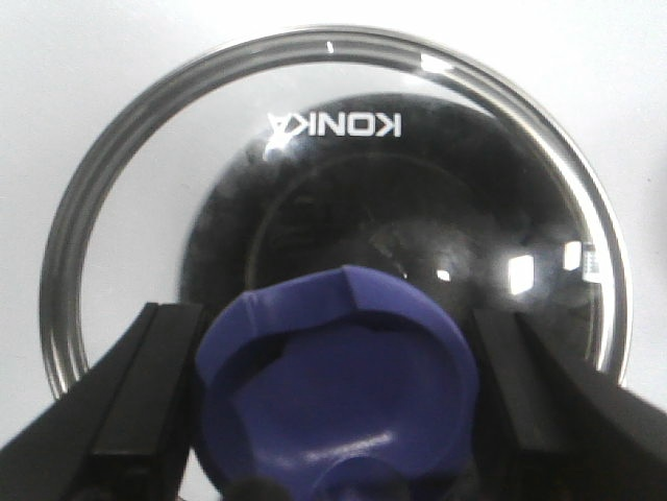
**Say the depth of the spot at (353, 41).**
18.0 cm

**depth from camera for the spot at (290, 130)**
20.4 cm

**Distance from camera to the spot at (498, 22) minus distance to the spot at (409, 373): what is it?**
18.2 cm

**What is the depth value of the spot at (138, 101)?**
16.2 cm

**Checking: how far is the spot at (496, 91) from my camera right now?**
19.7 cm

